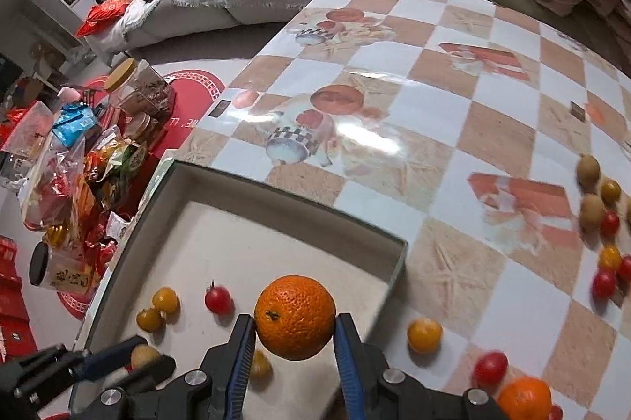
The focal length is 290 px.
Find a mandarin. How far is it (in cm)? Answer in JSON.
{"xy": [295, 318], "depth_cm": 10.5}
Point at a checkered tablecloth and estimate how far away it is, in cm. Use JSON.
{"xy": [464, 86], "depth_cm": 19.8}
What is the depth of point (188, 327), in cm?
21.5
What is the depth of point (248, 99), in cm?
27.5
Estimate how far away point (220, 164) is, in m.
0.260
